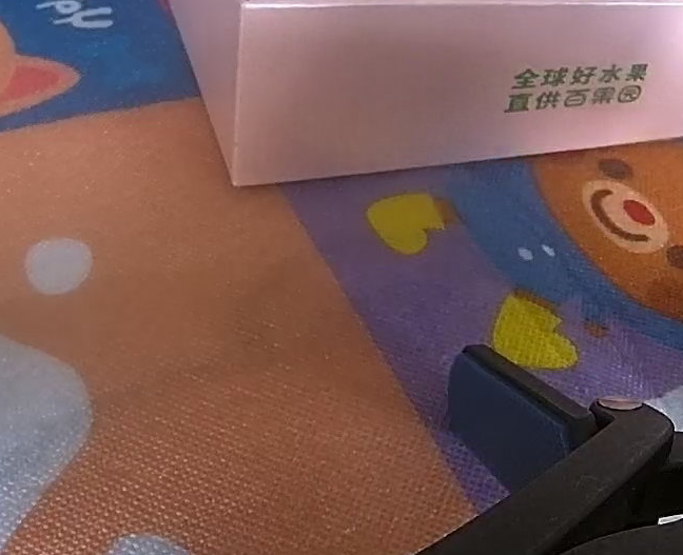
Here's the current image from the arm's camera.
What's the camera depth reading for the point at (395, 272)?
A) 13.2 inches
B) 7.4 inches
B)
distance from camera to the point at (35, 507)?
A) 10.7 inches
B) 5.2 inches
B)
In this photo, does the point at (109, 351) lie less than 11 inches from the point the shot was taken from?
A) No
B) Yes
B)
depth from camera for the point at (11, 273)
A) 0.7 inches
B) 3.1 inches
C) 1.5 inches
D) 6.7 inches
D)
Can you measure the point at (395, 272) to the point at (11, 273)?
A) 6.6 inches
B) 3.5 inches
B)
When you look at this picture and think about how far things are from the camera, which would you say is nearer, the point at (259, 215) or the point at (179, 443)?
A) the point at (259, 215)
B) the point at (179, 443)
B)
